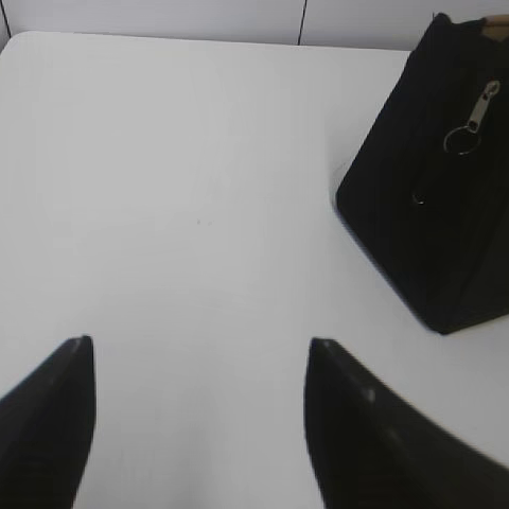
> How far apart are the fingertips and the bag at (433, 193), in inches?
Roughly 11.8 in.
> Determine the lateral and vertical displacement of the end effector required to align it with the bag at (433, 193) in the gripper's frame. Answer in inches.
6.4 in right, 1.0 in down.
